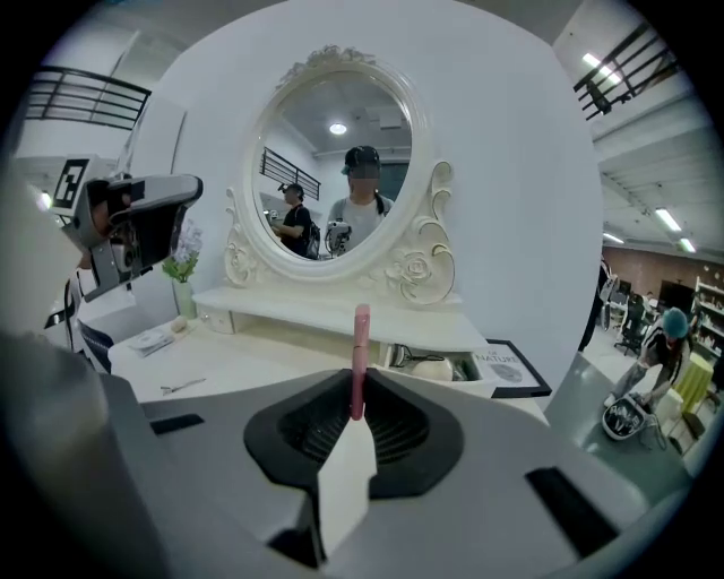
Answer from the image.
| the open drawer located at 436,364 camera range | 22.1 cm |
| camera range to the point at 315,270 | 39.8 cm |
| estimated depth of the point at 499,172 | 27.7 cm |
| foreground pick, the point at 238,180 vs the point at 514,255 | the point at 514,255 |
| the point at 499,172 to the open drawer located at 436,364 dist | 42.0 cm |
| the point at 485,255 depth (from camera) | 32.3 cm |
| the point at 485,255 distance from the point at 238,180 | 69.4 cm |
